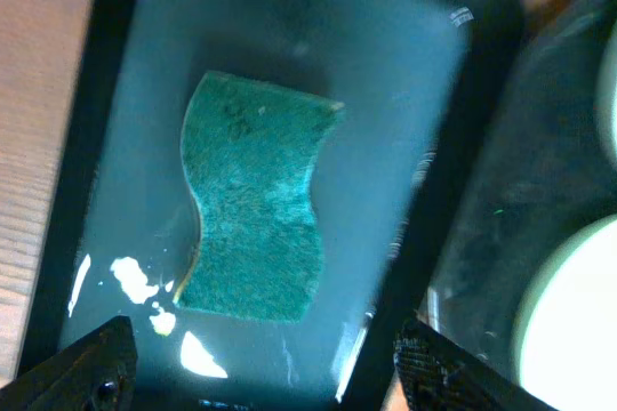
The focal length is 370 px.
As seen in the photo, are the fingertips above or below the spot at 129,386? above
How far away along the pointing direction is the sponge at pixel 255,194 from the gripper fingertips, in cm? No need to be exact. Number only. 10
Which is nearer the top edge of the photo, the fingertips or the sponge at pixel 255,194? the sponge at pixel 255,194
